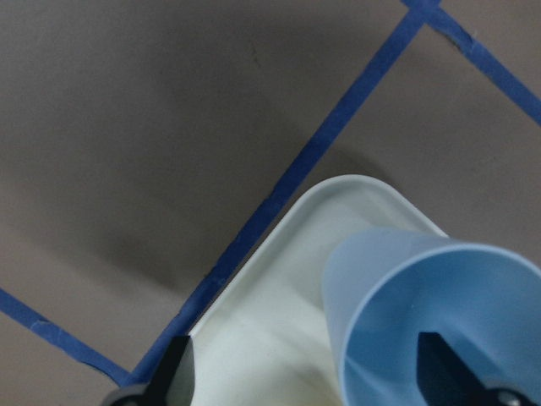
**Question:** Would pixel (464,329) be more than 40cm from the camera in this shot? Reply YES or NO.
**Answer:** NO

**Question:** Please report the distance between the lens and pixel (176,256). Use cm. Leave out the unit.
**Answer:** 19

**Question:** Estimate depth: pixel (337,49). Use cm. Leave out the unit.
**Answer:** 18

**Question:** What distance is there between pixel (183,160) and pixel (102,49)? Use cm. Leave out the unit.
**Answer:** 6

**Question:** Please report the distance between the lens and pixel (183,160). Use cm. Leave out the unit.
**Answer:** 18

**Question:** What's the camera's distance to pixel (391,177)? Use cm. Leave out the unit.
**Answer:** 20

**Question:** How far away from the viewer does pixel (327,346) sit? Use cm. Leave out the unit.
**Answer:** 20

